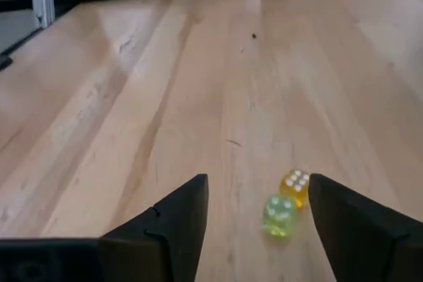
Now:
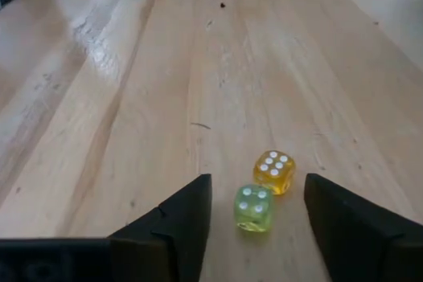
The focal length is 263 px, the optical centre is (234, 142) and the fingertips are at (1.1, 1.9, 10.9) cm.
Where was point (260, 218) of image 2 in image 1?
[282, 224]
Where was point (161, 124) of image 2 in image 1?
[198, 138]
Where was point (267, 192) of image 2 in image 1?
[291, 203]
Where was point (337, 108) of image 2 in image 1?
[353, 139]
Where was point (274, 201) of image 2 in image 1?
[295, 212]
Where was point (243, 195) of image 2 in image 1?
[270, 204]
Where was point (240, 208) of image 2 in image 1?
[267, 215]
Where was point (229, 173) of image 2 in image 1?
[258, 185]
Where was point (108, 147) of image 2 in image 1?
[152, 153]
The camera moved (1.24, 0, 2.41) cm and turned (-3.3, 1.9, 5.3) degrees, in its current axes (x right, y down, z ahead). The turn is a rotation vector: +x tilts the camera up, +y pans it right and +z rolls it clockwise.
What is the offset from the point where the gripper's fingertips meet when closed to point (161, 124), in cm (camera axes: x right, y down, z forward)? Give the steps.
In image 1: (198, 138)
Lens distortion: small
Without the rotation = (198, 138) rotated by (3.3, -1.9, -5.3) degrees = (188, 127)
Disparity in x = 188 - 161 = 27 px
Pixels from centre = 188 - 234 = -46 px
Depth = (focal length · move right - pixels from centre · move ahead) / disparity = (263 · 1.24 - (-46) · 2.41) / 27 = (326.12 - (-110.86)) / 27 = 436.98 / 27 = 16.2 cm
Right of the camera = (x - centre x) · depth / focal length = (161 - 234) · 16.2 / 263 = -4.5 cm
Down from the camera = (y - centre y) · depth / focal length = (124 - 142) · 16.2 / 263 = -1.1 cm
Offset = (right, down, depth) - fingertips = (-4.5, -1.1, 16.2) - (1.1, 1.9, 10.9) = (-5.6, -3.0, 5.3) cm
Between the fingers? no
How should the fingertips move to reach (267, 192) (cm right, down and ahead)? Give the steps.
In image 1: (291, 203)
Lens distortion: small
Without the rotation = (291, 203) rotated by (3.3, -1.9, -5.3) degrees = (286, 182)
Disparity in x = 286 - 267 = 19 px
Pixels from centre = 286 - 234 = 52 px
Depth = (focal length · move right - pixels from centre · move ahead) / disparity = (263 · 1.24 - 52 · 2.41) / 19 = (326.12 - 125.32) / 19 = 200.8 / 19 = 10.6 cm
Right of the camera = (x - centre x) · depth / focal length = (267 - 234) · 10.6 / 263 = 1.3 cm
Down from the camera = (y - centre y) · depth / focal length = (192 - 142) · 10.6 / 263 = 2.0 cm
Offset = (right, down, depth) - fingertips = (1.3, 2.0, 10.6) - (1.1, 1.9, 10.9) = (0.2, 0.1, -0.3) cm
Between the fingers? yes
